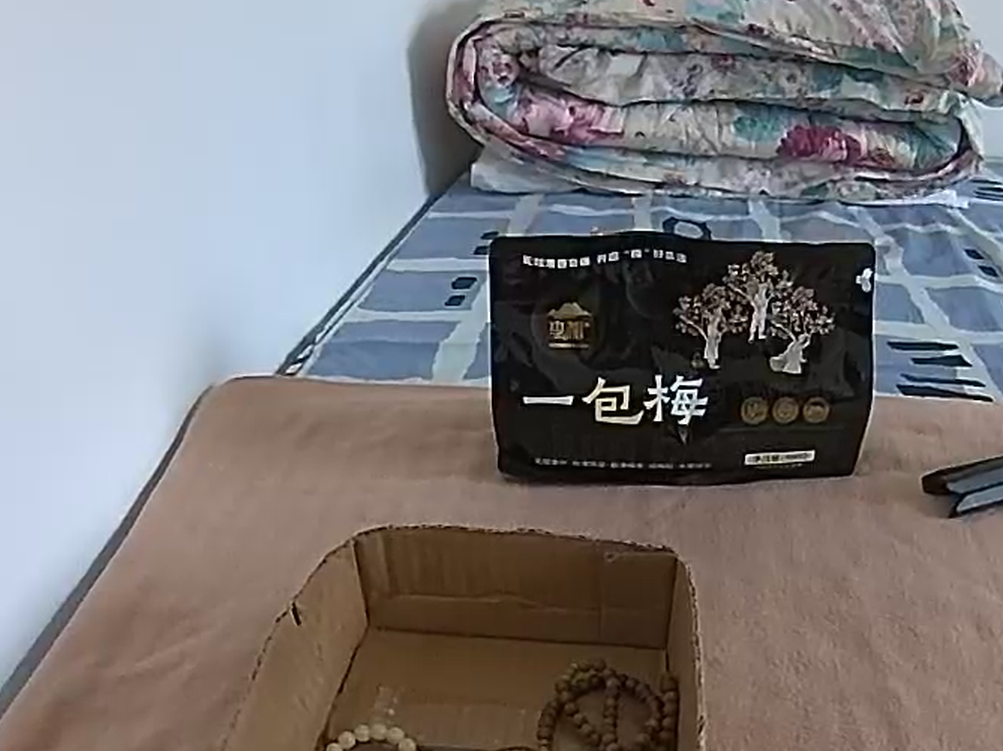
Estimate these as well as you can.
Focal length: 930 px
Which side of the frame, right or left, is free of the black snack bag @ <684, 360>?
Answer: left
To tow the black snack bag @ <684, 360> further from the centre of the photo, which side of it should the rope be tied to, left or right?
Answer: right
